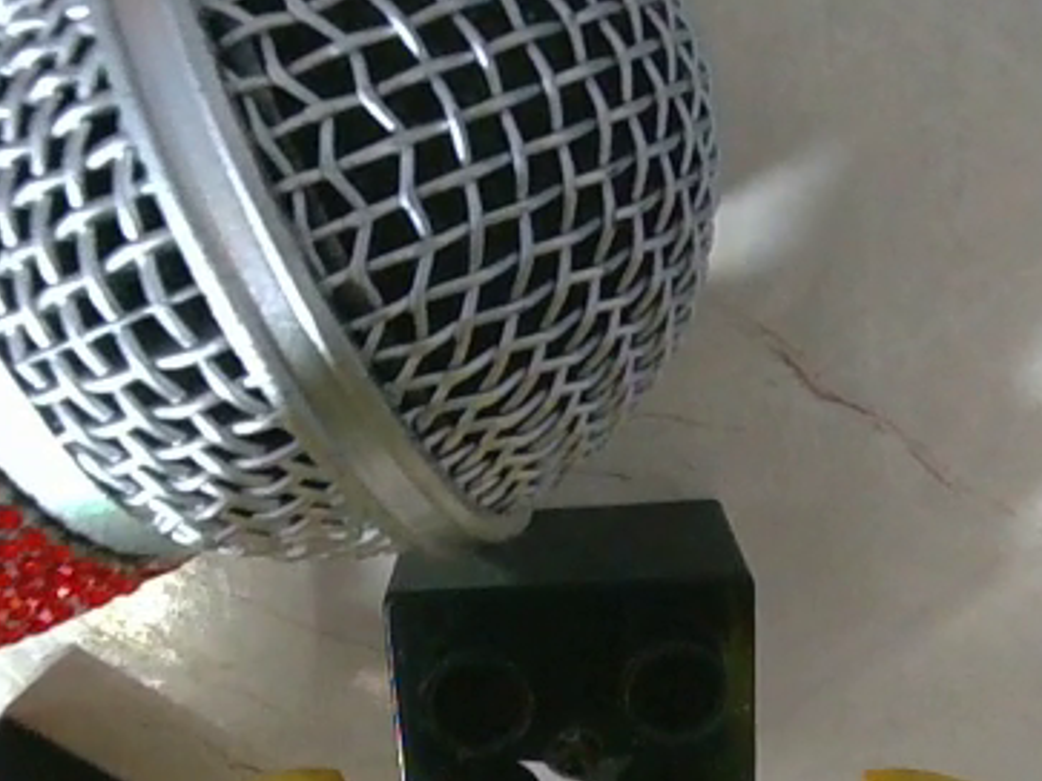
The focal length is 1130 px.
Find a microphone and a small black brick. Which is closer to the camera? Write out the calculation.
Microphone: at (337, 145), depth ≈ 5.5 cm
Small black brick: at (572, 704), depth ≈ 9.0 cm
Comparison: 5.5 < 9.0
Answer: microphone
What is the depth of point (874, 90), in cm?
10.3
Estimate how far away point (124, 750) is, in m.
0.118
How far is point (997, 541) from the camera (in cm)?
11.6
